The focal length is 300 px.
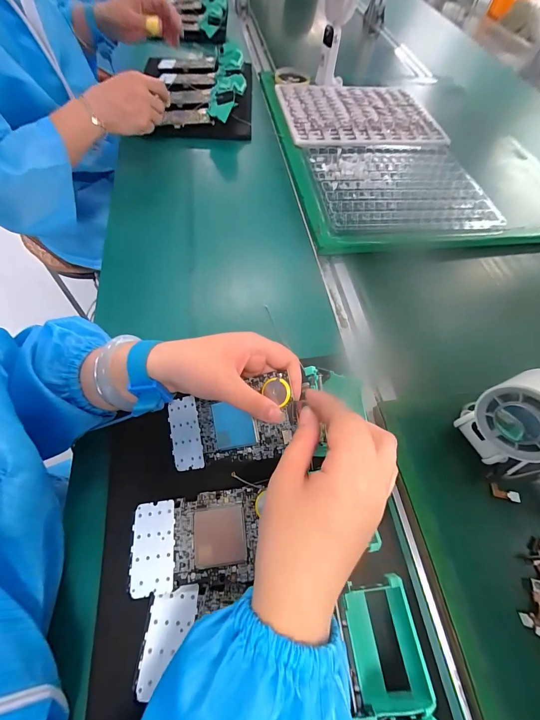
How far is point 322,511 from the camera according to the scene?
0.513 feet

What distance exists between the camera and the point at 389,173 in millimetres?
541

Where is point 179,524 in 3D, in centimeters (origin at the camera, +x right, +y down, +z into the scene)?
(-7.6, 13.8, 25.6)

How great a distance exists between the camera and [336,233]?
17.85 inches

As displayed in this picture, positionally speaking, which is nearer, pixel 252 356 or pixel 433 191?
pixel 252 356

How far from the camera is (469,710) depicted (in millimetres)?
219

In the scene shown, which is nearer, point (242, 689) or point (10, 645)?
point (242, 689)

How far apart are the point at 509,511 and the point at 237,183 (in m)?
0.676

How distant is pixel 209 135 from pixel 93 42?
0.939 ft

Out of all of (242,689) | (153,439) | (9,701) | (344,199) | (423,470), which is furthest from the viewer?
(344,199)

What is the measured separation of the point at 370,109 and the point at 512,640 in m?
0.883

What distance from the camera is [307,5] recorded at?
5.605 feet

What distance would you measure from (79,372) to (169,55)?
1.008 m

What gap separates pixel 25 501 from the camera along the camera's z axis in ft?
0.653

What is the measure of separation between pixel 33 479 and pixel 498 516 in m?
0.377

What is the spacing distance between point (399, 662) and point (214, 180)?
752 millimetres

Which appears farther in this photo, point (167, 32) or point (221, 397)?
point (167, 32)

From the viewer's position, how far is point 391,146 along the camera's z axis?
59.5 cm

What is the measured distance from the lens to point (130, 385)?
0.252 metres

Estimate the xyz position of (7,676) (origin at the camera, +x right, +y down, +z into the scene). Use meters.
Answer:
(-0.142, 0.171, 0.165)

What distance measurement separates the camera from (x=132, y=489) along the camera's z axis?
1.213ft

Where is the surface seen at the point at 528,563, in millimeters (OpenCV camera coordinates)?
(216, 171, 255)

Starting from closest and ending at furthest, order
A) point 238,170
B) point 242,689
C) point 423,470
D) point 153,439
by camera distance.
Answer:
1. point 242,689
2. point 423,470
3. point 153,439
4. point 238,170
